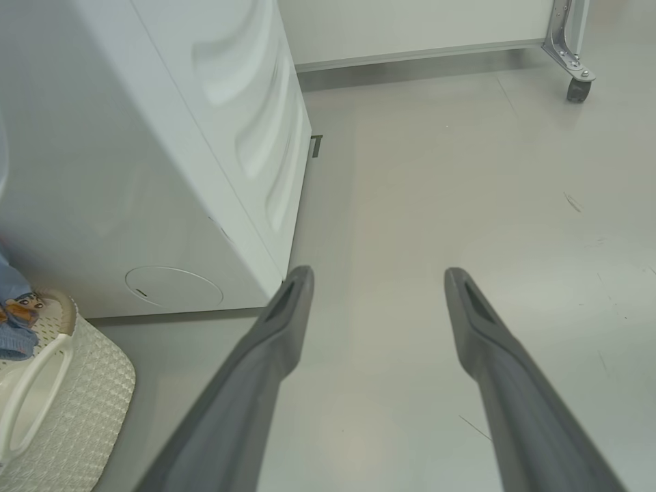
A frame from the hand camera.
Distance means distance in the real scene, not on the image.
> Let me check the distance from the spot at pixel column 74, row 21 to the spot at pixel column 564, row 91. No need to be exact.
911mm
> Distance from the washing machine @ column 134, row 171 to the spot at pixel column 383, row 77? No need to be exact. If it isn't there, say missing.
788mm
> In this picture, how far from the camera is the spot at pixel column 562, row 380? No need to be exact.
365mm
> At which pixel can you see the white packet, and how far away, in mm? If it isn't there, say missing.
missing
